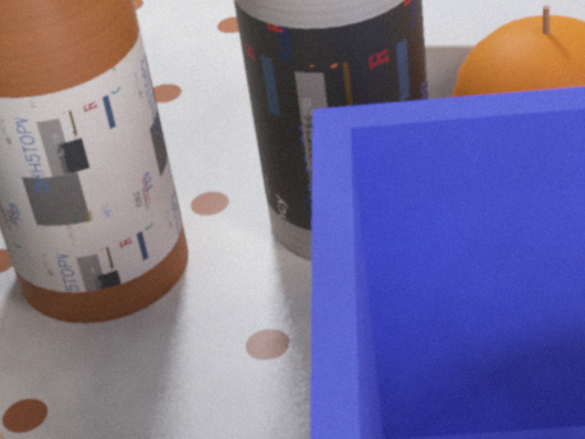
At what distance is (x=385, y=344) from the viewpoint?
1.228 ft

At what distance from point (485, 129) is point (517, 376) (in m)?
0.090

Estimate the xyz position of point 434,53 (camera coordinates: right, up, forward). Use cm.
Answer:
(5.7, 6.6, 52.4)

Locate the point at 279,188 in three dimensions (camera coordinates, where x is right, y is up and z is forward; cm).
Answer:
(-0.4, 1.1, 46.0)

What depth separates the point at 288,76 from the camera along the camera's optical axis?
0.422 meters

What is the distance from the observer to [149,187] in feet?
1.448

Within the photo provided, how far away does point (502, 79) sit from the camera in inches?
17.72

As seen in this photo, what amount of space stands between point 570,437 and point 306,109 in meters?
0.133

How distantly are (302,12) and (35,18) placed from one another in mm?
80

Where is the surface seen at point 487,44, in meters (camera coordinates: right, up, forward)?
(0.069, 0.062, 0.465)

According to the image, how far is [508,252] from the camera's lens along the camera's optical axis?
13.84 inches

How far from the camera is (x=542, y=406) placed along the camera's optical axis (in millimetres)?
390

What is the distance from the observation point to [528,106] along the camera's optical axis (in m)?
0.325

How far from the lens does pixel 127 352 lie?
0.447 meters

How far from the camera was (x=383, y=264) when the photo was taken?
1.165ft
